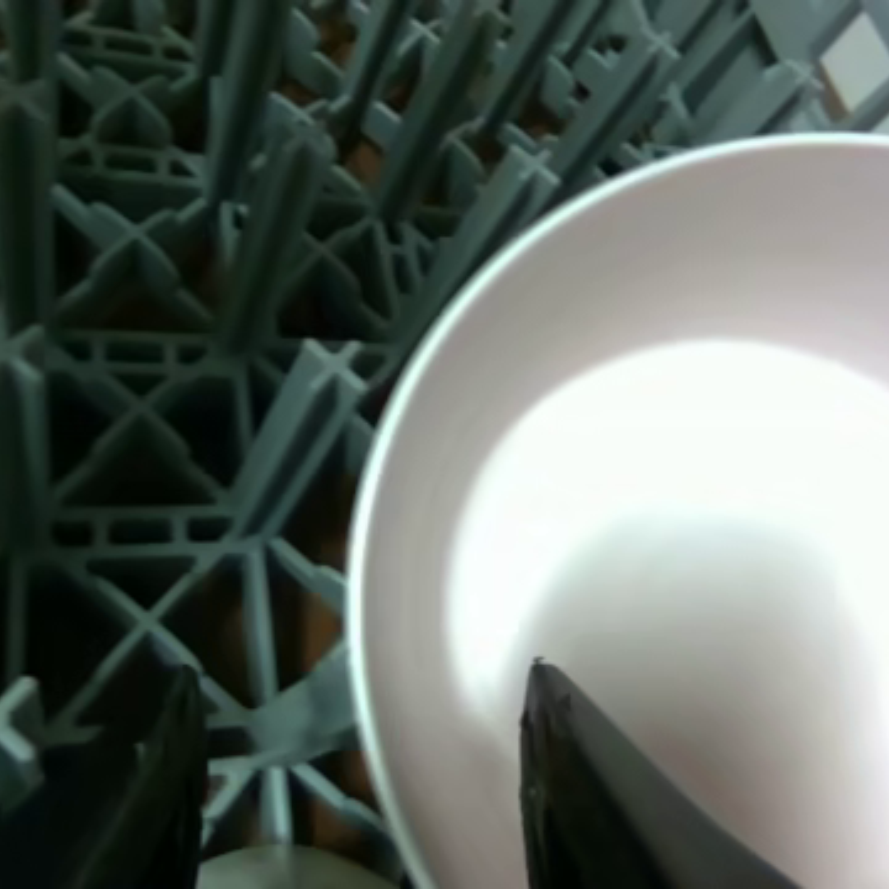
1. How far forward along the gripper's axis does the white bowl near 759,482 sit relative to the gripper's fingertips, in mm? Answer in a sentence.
The forward distance from the fingertips along the approach axis to the white bowl near 759,482 is 46 millimeters.
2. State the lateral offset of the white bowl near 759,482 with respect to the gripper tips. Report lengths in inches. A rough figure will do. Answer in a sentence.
The left-right offset of the white bowl near 759,482 with respect to the end effector is 3 inches to the right.
